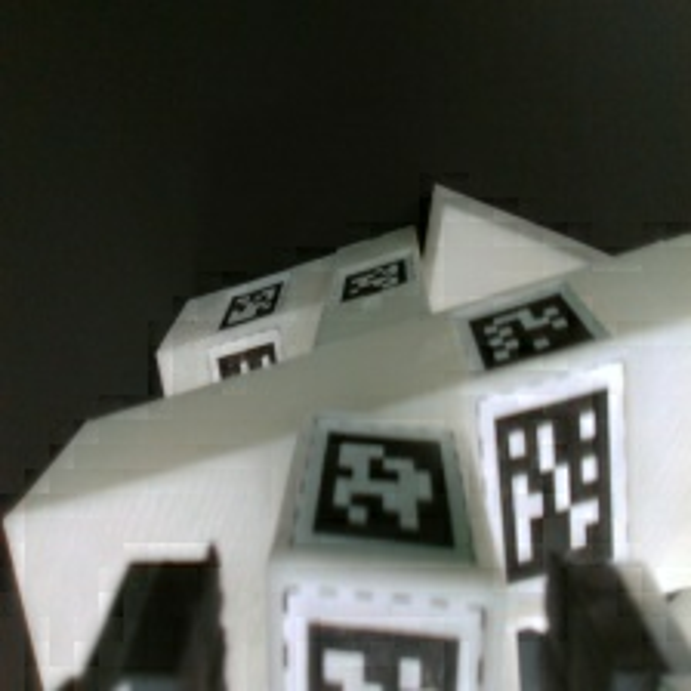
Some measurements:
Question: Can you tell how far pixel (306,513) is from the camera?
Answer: 2.7 inches.

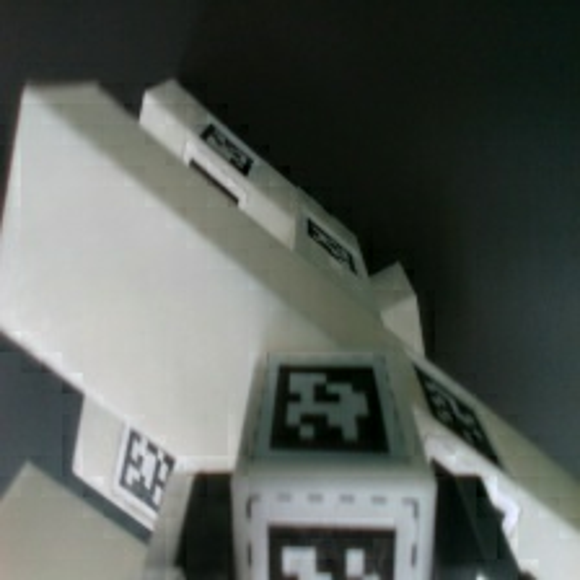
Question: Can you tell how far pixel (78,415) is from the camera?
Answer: 8.1 inches.

